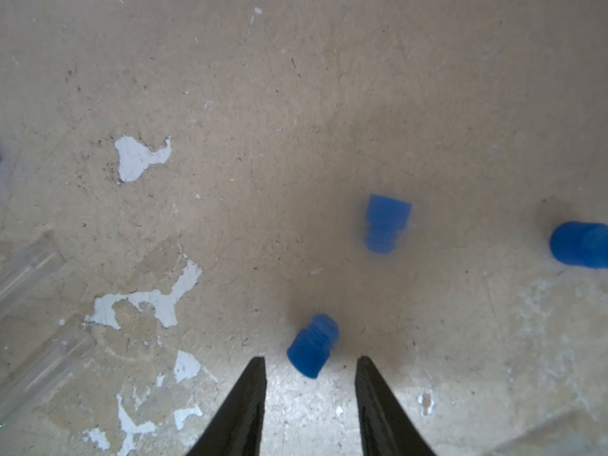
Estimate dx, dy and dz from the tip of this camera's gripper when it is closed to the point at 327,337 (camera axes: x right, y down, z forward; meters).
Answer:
(0.008, -0.006, 0.016)

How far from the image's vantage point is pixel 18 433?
142 millimetres

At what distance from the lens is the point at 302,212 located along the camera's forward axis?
0.115m

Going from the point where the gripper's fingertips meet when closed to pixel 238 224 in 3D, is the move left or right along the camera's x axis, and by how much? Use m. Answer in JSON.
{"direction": "left", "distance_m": 0.033}

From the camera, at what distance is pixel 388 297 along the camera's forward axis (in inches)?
4.35

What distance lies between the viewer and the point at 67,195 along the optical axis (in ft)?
0.433

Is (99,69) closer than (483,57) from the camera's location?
No

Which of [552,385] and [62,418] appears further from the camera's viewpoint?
[62,418]

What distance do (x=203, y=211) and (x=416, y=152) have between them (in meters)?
0.099

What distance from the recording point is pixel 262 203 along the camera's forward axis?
11.7 cm

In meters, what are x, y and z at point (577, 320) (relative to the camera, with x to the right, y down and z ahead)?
(0.109, 0.035, 0.100)

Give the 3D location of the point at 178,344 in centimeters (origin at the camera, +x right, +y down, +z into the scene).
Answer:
(-6.1, 5.3, 12.6)

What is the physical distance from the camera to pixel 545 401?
0.103 meters

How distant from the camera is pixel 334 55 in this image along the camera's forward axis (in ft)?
0.362

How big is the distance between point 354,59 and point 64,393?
0.692 feet

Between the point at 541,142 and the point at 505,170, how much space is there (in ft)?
0.053

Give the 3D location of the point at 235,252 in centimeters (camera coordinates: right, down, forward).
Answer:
(-3.2, 1.0, 12.0)

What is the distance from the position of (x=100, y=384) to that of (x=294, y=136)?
0.500 feet

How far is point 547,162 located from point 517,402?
9.2 centimetres

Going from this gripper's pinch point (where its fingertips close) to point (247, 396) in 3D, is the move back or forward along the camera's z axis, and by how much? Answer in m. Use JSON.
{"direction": "back", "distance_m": 0.022}

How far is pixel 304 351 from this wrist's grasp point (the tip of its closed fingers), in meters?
0.011

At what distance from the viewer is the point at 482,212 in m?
0.104

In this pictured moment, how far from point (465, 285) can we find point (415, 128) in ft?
0.212

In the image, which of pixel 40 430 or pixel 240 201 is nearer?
pixel 240 201

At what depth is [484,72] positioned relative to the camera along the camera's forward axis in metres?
0.102
